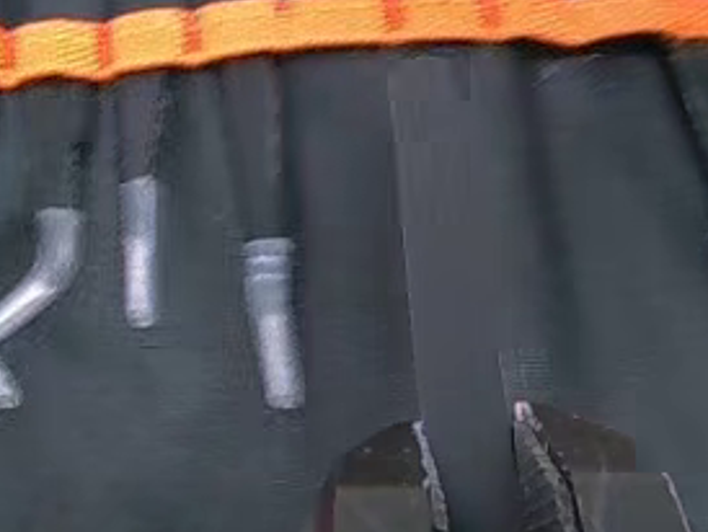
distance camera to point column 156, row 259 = 16.0 centimetres.
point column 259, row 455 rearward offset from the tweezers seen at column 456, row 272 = 4.6 centimetres.
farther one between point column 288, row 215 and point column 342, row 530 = Point column 288, row 215.
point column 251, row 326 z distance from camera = 15.5 centimetres.
